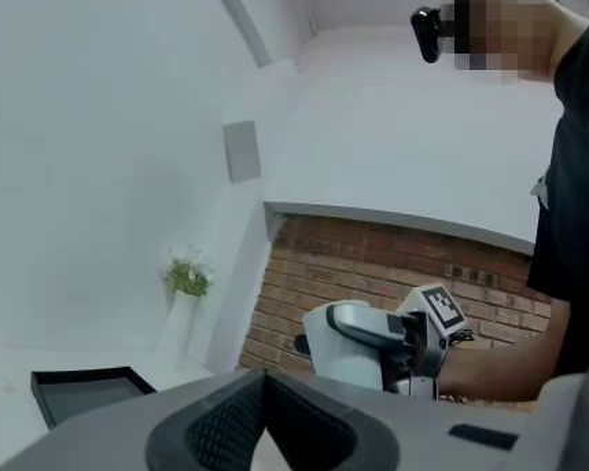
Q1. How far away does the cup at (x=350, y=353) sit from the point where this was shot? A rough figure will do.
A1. ~171 millimeters

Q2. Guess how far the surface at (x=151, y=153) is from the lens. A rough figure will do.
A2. ~491 millimeters

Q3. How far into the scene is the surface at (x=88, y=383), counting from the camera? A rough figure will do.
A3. ~218 millimeters

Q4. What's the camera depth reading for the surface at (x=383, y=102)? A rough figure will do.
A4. ~871 millimeters

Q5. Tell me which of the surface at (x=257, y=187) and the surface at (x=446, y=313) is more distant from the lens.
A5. the surface at (x=257, y=187)

